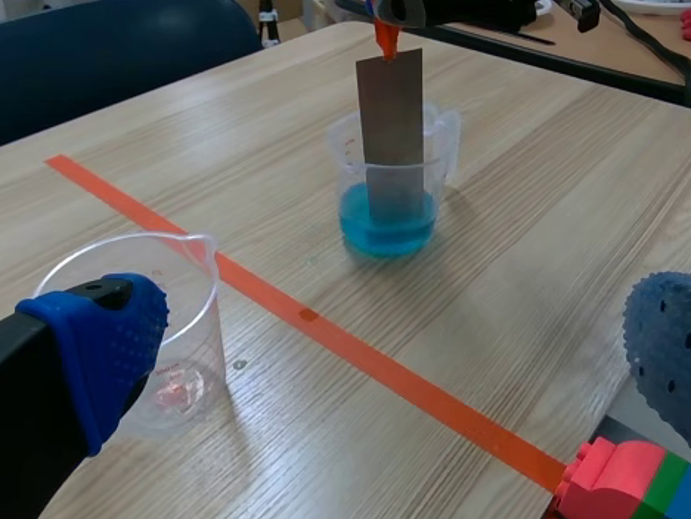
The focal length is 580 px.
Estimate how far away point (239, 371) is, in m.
0.36
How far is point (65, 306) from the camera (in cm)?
8.7
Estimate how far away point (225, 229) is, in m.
0.48
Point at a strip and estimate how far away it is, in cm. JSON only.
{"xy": [530, 462], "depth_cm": 31.3}
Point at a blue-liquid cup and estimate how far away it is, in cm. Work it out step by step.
Position in the image: (390, 225)
Endpoints: (337, 189), (450, 175)
Apparent size = √((450 − 337)² + (189 − 175)²) = 114 px
Physical size ≈ 8.4 cm
Distance from the camera = focal length × physical size ÷ apparent size = 580 × 8.4 ÷ 114 = 42.7 cm
